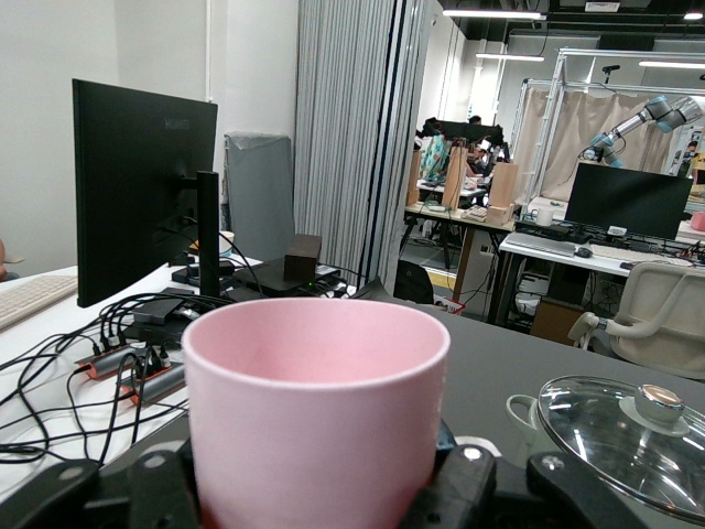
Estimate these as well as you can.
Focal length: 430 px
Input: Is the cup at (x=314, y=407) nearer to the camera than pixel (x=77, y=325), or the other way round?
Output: the cup at (x=314, y=407)
